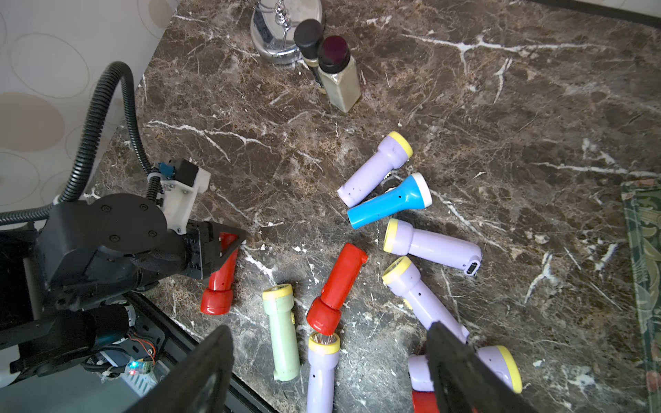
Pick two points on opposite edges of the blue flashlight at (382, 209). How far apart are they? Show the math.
Actual span ≈ 11.3 cm
Edges: (352, 226), (427, 186)
Span in pixels = sqrt((427 - 352)^2 + (226 - 186)^2) = 85 px
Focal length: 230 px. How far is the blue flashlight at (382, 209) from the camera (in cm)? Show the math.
Depth = focal length * actual span / span in pixels = 230 * 11.3 / 85 = 30.6 cm
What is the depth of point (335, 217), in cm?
37.6
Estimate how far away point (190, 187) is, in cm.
30.9
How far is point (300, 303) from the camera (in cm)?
37.1
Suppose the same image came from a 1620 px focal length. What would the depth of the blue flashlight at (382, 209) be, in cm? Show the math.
Depth = focal length * actual span / span in pixels = 1620 * 11.3 / 85 = 215.4 cm
